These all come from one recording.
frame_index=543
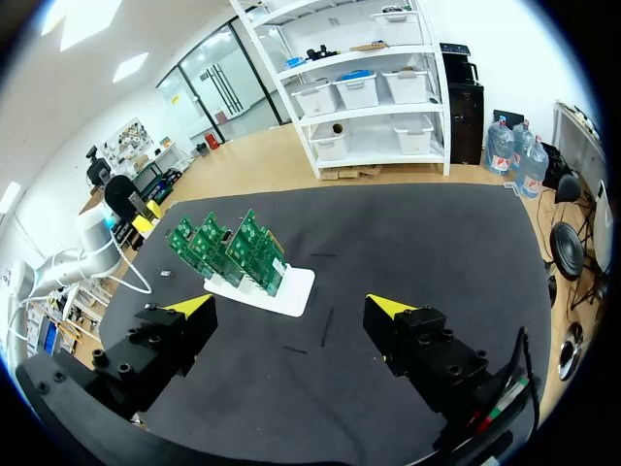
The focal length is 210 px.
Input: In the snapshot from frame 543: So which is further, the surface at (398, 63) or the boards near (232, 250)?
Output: The surface at (398, 63).
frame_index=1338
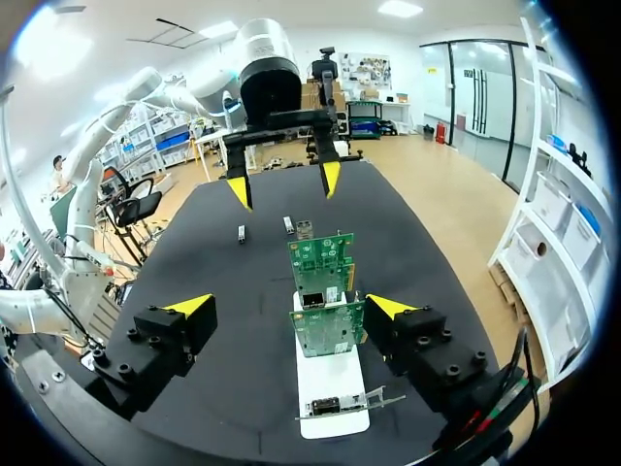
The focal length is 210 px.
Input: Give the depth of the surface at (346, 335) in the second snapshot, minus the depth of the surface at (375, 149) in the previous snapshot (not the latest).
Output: -132.4cm.
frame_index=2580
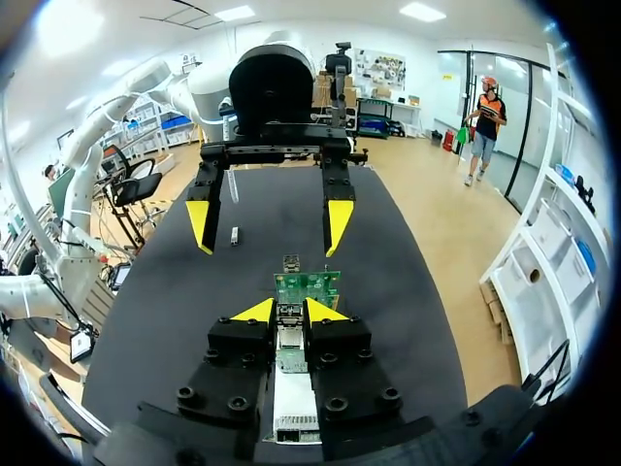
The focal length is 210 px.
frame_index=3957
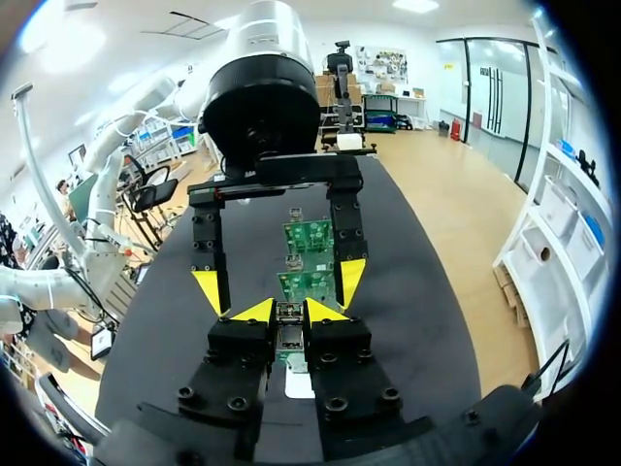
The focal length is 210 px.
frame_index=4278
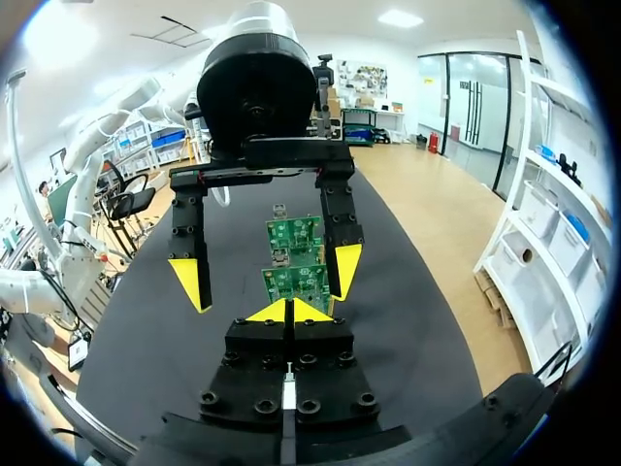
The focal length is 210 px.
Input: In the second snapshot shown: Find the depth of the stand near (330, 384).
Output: Approx. 19.1cm.
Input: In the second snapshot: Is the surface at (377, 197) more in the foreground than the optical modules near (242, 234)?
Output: No.
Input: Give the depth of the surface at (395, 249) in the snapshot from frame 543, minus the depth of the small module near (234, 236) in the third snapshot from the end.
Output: -15.2cm.
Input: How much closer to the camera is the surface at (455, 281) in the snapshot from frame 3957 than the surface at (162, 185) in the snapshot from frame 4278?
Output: 182.9cm.
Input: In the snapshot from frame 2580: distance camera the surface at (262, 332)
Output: Approx. 7.5cm.
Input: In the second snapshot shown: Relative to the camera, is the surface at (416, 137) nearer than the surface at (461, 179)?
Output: No.
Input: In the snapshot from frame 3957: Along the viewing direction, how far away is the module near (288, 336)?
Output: Approx. 11.2cm.
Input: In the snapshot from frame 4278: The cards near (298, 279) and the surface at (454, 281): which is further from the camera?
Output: The surface at (454, 281).
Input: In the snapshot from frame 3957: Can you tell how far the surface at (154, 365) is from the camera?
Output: Approx. 23.7cm.
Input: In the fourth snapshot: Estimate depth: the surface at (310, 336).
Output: Approx. 7.7cm.
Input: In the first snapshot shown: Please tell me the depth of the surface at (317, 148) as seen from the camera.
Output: Approx. 160.8cm.
